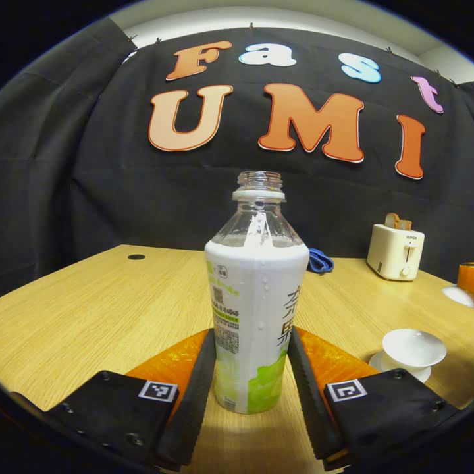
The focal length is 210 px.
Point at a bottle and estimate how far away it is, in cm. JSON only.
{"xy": [257, 252], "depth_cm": 8.8}
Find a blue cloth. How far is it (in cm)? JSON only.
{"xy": [321, 264], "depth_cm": 52.8}
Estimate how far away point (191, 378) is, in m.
0.077
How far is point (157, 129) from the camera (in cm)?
55.7
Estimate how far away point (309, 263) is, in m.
0.547
